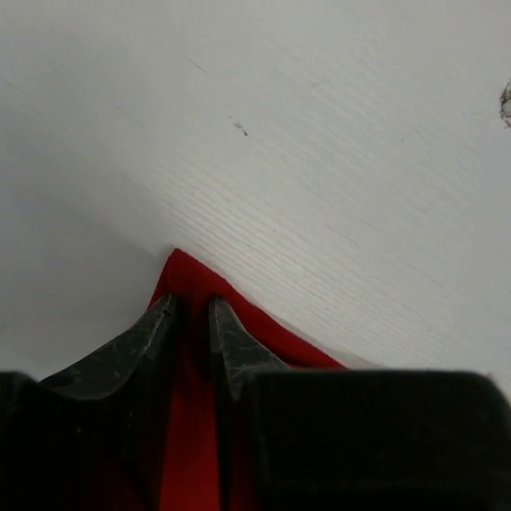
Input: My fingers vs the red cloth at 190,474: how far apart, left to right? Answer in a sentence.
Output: Laterally, the red cloth lies away from the gripper tips by 1mm left.
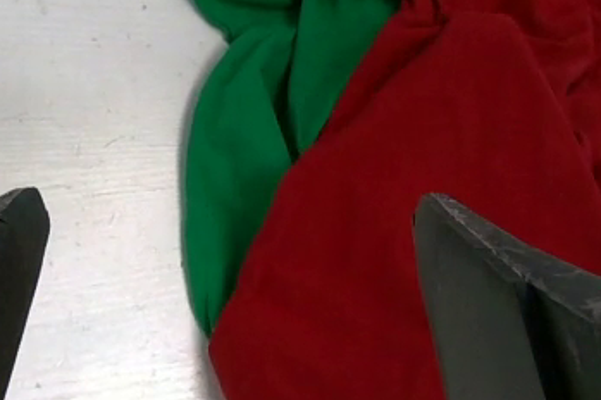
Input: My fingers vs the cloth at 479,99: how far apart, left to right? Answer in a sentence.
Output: Laterally, the cloth at 479,99 lies away from the gripper tips by 125mm right.
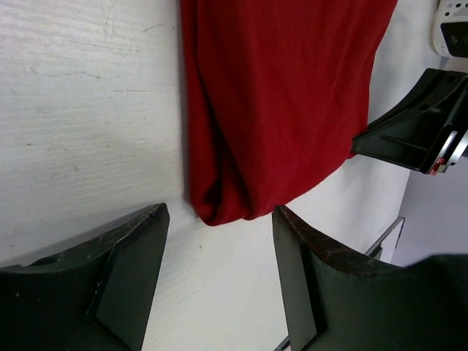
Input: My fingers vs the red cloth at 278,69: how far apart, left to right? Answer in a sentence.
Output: Laterally, the red cloth lies away from the gripper tips by 34mm right.
